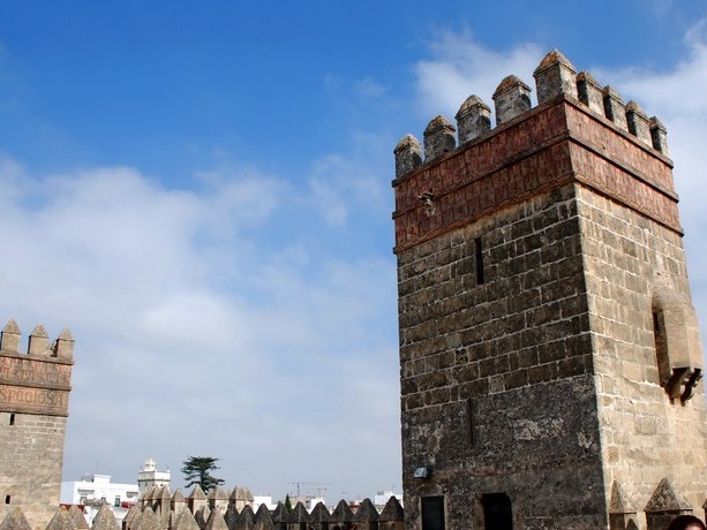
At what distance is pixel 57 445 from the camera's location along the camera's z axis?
2297 centimetres

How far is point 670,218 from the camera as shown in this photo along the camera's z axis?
14.5 m

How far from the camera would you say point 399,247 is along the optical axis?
51.0 ft

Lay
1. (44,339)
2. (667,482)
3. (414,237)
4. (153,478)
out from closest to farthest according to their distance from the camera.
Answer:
1. (667,482)
2. (414,237)
3. (44,339)
4. (153,478)

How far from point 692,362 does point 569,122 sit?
4.49 metres

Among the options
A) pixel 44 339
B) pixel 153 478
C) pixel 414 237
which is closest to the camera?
pixel 414 237

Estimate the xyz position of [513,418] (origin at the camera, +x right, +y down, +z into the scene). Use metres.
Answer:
(2.65, 2.54, 12.35)

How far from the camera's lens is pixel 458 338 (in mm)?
13720

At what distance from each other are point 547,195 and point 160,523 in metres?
9.98

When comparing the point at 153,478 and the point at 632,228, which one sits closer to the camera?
the point at 632,228

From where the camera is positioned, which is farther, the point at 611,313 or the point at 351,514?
the point at 351,514

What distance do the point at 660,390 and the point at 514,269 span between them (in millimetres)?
3149

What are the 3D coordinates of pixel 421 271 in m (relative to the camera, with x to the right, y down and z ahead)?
(1.35, 0.13, 14.89)

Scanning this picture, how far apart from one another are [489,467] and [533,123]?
5.96 metres

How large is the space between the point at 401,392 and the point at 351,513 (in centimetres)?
299

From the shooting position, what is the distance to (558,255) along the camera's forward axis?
1220cm

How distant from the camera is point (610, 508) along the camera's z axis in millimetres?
10710

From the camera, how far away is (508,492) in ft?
40.0

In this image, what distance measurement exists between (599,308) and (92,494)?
70.6 meters

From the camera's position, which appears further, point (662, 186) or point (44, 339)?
point (44, 339)

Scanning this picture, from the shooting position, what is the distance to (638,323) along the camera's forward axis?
492 inches

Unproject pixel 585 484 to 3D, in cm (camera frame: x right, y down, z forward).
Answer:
(344, 326, 1106)

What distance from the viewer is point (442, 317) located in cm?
1417
